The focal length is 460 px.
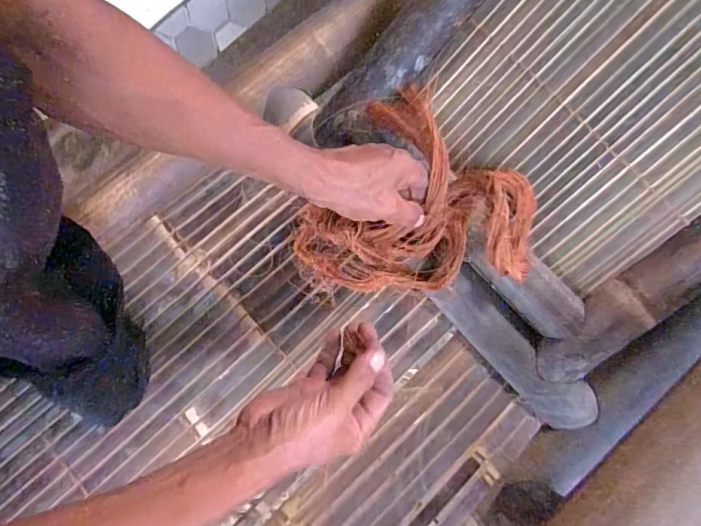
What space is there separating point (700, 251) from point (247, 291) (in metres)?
0.443

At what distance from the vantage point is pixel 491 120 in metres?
0.477

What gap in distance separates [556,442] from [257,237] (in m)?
0.385

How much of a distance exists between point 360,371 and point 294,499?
0.617 ft

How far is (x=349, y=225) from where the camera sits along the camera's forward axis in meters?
0.484

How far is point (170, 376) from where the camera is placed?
48.6 cm

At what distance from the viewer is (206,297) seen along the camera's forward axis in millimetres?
503

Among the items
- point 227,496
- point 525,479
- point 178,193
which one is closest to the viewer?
point 227,496

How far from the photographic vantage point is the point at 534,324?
1.553ft

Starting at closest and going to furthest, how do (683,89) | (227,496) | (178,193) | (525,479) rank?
(227,496) → (683,89) → (525,479) → (178,193)

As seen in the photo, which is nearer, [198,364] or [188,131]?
[188,131]

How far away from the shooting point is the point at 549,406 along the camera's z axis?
47.4 cm

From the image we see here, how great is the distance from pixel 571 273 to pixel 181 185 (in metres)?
0.434

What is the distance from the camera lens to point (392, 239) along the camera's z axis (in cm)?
48.2

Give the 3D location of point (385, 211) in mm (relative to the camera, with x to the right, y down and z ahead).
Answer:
(32, -47, 424)

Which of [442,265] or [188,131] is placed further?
[442,265]

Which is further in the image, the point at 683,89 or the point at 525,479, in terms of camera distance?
the point at 525,479

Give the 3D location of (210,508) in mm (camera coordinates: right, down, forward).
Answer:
(-95, 166, 309)

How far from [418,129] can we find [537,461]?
36.4 centimetres

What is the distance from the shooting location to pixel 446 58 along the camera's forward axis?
0.475 m

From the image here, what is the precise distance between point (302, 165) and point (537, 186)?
25.2cm

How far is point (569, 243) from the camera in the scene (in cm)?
46.7

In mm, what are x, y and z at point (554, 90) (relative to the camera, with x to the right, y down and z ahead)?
(200, -169, 449)
